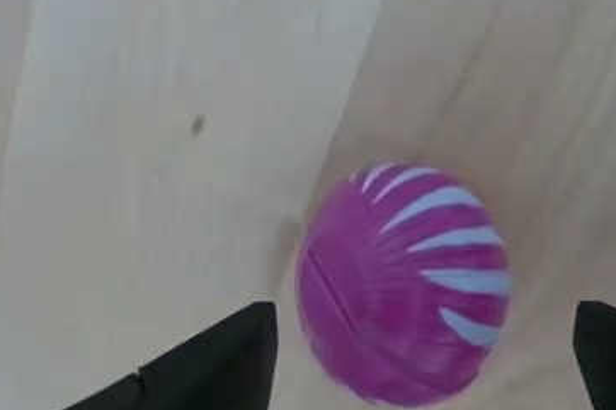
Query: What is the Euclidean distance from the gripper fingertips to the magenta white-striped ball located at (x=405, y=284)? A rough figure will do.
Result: 1 centimeter.
